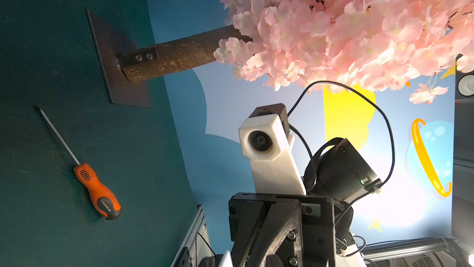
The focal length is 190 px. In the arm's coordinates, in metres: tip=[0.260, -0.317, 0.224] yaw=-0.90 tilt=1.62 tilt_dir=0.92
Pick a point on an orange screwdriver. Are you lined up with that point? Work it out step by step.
Orange screwdriver: at (104, 202)
Where the gripper would land if lowered vertically: left of the picture
Offset right in the picture ~ 0.010 m
Offset up in the picture ~ 0.151 m
Picture right, in the arm's axes = (cos(yaw), sin(yaw)) = (cos(-0.90), sin(-0.90)) = (0.622, -0.783)
Picture up, in the arm's axes = (-sin(yaw), cos(yaw)) = (0.783, 0.622)
Move = offset right * picture right + offset up * picture up = 0.010 * (0.622, -0.783) + 0.151 * (0.783, 0.622) = (0.124, 0.086) m
Goal = tip + move = (0.260, -0.317) + (0.124, 0.086) = (0.384, -0.231) m
Length of the move = sqrt(0.124**2 + 0.086**2) = 0.151 m
Lined up (within 0.02 m)? 0.151 >= 0.02, so no
